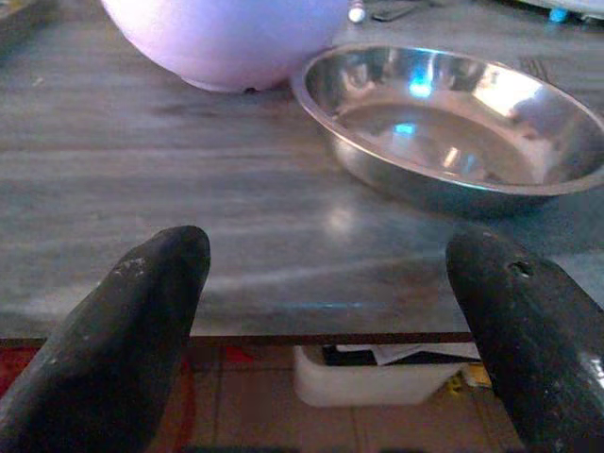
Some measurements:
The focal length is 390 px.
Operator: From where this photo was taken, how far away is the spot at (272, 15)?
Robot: 16.8 cm.
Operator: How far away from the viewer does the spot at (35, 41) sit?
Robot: 24.5 cm.
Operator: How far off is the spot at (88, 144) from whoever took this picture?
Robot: 16.9 cm.
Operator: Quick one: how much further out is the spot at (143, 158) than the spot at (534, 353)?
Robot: 10.1 cm.
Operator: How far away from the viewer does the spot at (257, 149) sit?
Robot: 17.8 cm.
